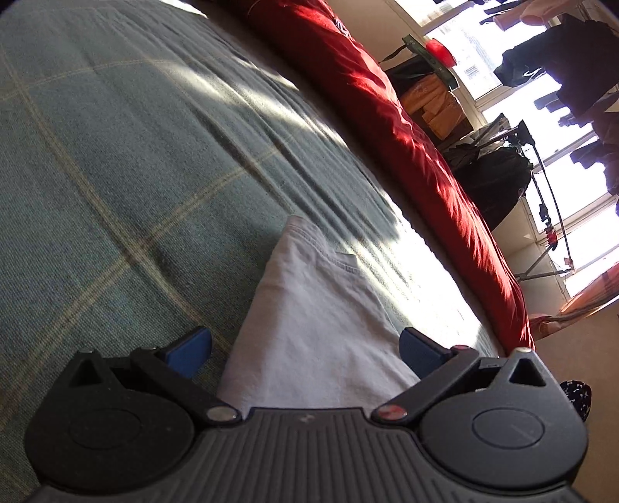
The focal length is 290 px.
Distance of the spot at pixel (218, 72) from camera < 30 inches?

Yes.

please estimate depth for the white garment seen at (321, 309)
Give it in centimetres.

20.8 centimetres, roughly.

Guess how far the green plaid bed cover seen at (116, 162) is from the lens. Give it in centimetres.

Its depth is about 14.8 centimetres.

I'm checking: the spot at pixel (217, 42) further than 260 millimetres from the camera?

Yes.

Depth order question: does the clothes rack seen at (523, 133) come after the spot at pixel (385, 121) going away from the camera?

Yes.

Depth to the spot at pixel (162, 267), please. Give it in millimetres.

Looks like 149 millimetres.

